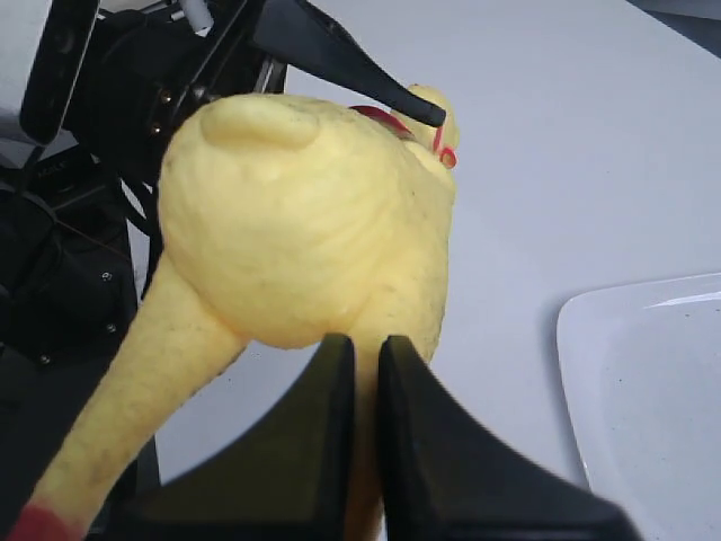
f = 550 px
Q1. does the camera sit more than 100 cm from the surface at x=647, y=362
Answer yes or no.
A1. no

Q2. Hey, which is nearer the camera, the surface at x=98, y=338 or the surface at x=453, y=98?
A2. the surface at x=98, y=338

Q3. What distance separates the surface at x=647, y=362 from the surface at x=453, y=98 (centimeters)?
A3. 37.9 cm

